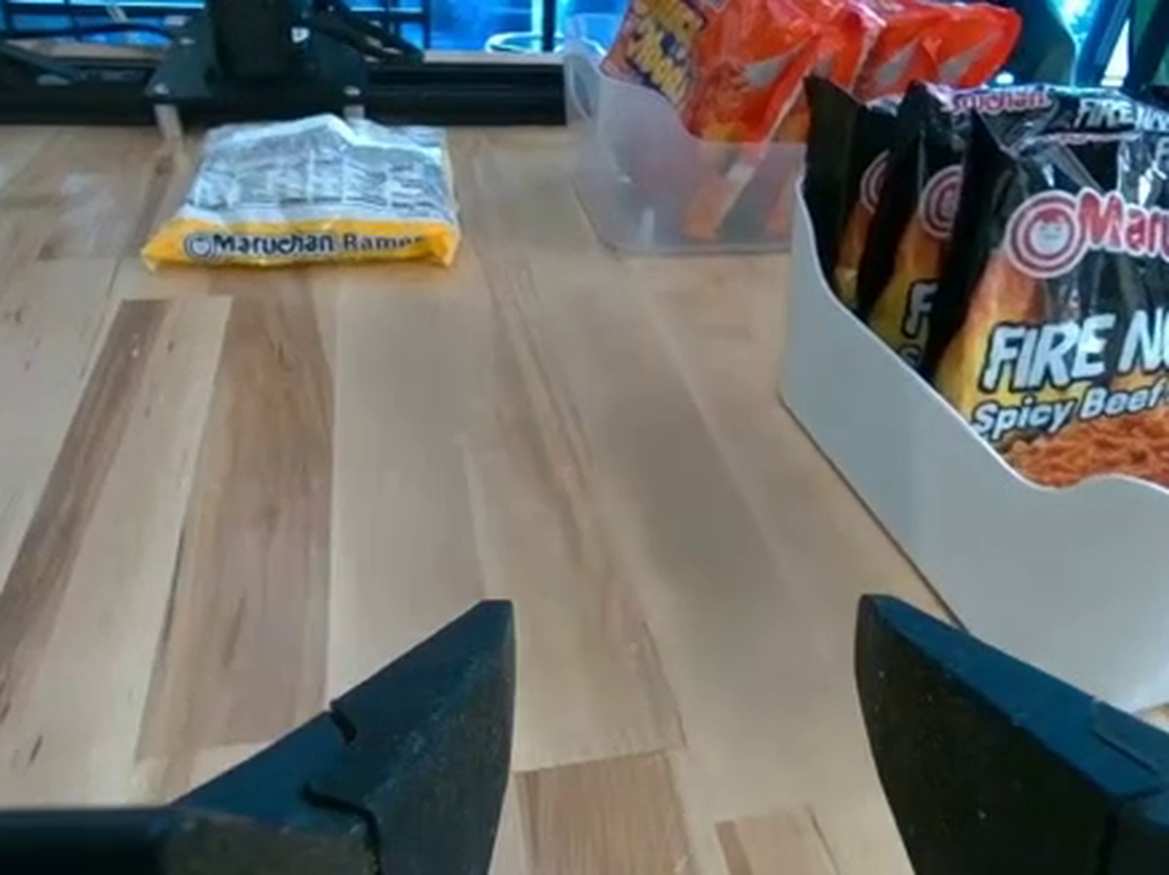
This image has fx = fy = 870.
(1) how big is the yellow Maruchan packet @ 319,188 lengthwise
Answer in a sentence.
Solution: That's around 4.7 inches.
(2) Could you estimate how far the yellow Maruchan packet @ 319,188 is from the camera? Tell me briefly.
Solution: Roughly 15.6 inches from the viewpoint.
